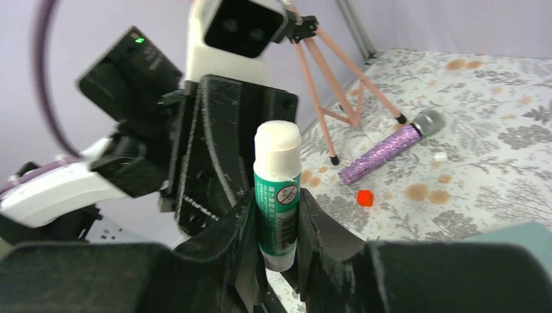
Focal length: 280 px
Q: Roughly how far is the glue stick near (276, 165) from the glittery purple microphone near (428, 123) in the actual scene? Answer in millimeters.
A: 554 mm.
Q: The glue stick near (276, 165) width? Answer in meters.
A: 0.018 m.
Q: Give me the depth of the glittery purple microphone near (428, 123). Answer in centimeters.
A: 56.3 cm.
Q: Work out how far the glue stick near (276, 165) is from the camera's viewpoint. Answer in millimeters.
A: 105 mm.
